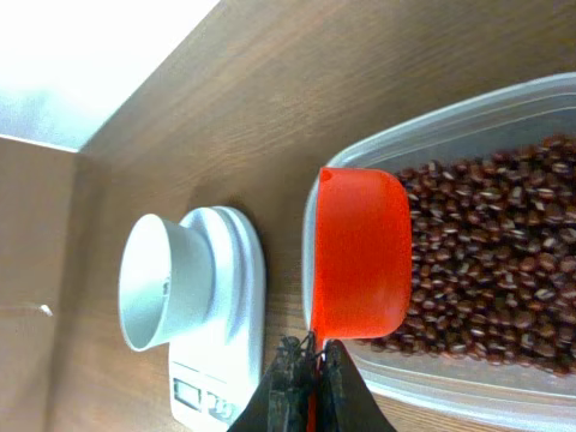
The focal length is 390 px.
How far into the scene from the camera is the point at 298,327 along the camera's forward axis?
1.052 ft

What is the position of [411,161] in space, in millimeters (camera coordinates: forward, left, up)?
(188, -61, 27)

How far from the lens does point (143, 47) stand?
2.110ft

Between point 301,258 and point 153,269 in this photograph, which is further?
point 153,269

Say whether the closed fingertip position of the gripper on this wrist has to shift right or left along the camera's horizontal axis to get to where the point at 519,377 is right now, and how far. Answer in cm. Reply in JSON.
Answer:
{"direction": "right", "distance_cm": 8.6}

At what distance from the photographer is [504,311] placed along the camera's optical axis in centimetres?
16.0

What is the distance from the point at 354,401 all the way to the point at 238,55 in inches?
18.45

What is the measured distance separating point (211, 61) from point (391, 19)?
30.2 cm

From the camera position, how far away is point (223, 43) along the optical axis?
0.504 meters

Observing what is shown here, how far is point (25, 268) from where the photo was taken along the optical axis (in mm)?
1016

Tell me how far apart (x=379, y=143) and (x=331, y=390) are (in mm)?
139

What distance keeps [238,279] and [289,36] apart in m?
0.244

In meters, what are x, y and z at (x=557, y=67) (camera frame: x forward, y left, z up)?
(0.191, -0.141, 0.078)

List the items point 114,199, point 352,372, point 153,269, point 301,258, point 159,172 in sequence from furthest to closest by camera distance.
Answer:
point 114,199
point 159,172
point 153,269
point 301,258
point 352,372

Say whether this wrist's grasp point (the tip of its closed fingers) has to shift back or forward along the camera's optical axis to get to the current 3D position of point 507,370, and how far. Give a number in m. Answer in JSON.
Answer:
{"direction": "forward", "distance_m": 0.061}

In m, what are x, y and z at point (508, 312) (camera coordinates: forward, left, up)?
(0.159, -0.094, -0.041)

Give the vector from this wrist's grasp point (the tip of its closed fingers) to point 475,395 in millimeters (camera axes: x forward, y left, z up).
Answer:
(54, -67, -37)

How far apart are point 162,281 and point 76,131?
0.735 meters

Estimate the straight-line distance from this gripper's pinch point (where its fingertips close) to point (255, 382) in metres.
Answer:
0.261

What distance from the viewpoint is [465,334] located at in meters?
0.169

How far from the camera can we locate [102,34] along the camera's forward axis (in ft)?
2.021

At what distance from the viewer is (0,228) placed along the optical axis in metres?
0.998

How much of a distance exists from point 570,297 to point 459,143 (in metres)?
0.076

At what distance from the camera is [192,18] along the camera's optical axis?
570mm

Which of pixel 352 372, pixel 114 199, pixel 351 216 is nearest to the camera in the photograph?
pixel 352 372

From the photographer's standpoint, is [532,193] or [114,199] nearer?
[532,193]

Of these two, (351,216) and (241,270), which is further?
(241,270)
